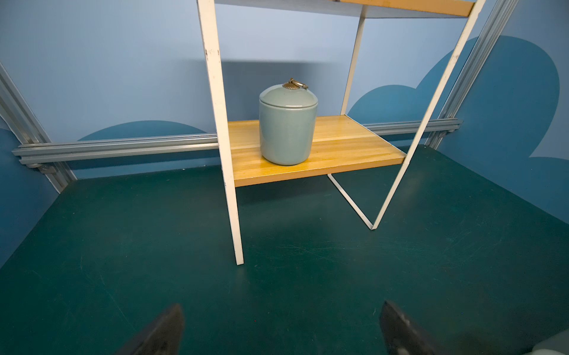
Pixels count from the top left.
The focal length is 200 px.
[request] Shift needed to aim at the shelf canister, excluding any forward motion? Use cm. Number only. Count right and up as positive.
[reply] [0.8, 4.8]
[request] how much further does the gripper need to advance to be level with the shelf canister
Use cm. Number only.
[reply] 17.8
